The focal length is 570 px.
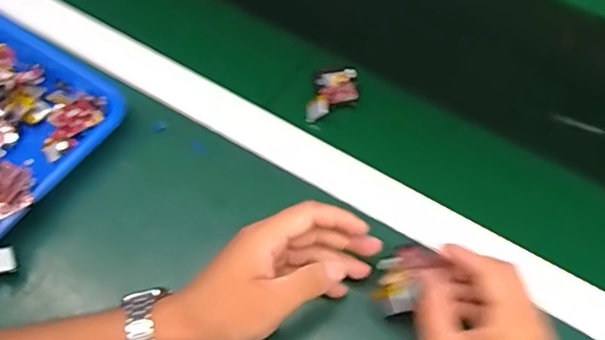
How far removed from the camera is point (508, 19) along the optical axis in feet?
2.580

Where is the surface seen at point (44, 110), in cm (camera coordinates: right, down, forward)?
(-22.3, -5.1, 49.9)

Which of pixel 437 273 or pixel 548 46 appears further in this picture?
pixel 548 46

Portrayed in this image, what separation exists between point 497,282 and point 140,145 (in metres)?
0.303

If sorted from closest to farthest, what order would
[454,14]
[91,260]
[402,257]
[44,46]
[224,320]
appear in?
[224,320] < [402,257] < [91,260] < [44,46] < [454,14]

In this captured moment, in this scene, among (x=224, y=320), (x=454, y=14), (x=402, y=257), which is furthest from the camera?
(x=454, y=14)

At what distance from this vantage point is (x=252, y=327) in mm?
357

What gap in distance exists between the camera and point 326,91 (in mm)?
522

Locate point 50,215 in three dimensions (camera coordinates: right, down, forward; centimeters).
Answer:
(-19.5, 3.6, 44.6)

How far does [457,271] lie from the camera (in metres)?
0.383

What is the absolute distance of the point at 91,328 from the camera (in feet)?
1.188

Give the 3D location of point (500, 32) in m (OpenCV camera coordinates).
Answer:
(0.277, -0.191, 0.794)

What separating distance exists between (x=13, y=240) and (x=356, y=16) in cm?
50.9

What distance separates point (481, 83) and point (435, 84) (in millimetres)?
72

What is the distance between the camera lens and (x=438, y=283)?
1.264ft

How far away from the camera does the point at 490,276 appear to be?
14.35 inches

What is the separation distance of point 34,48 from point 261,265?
1.123 ft

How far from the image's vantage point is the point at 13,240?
1.418 ft

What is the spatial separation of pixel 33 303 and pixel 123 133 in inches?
5.87

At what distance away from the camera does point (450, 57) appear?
805 millimetres

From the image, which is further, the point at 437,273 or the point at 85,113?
the point at 85,113

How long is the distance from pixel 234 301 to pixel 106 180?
0.575 feet
